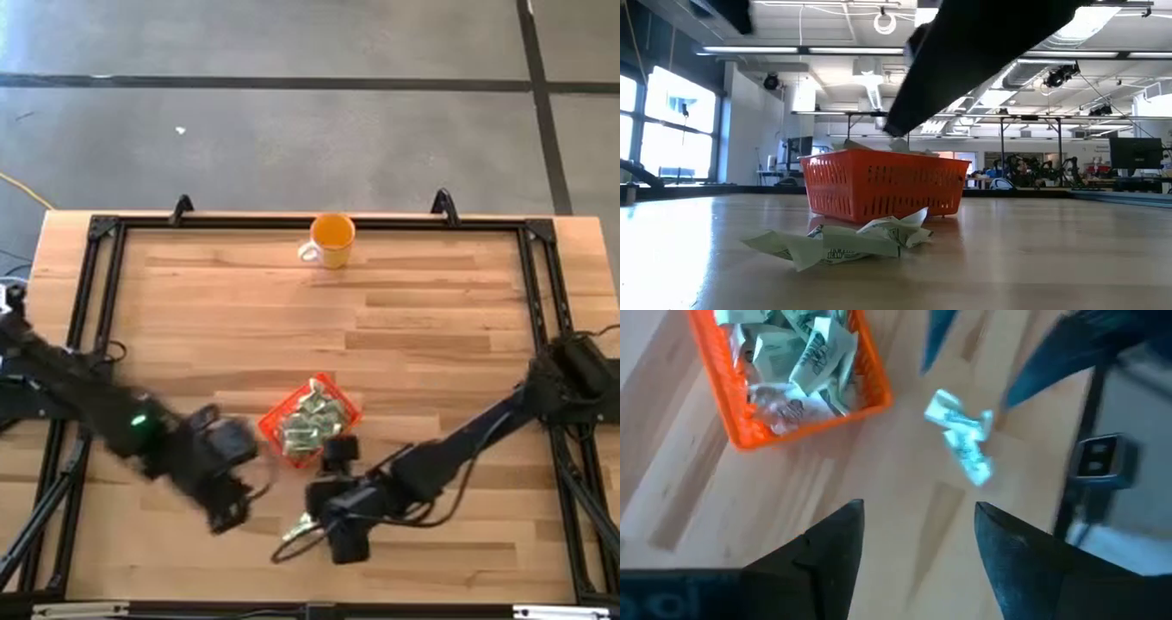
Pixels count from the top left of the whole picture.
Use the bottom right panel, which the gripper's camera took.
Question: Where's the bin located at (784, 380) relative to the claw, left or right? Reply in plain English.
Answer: With the gripper as reference, the bin located at (784, 380) sits to the left.

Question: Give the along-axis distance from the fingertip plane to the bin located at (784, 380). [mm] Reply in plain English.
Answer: Projected onto the approach axis, the distance from the fingertips to the bin located at (784, 380) comes to 108 millimetres.

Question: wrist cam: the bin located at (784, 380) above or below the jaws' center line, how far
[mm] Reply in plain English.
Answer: In the tool frame, the up-or-down offset from the tool line to the bin located at (784, 380) is 46 millimetres up.

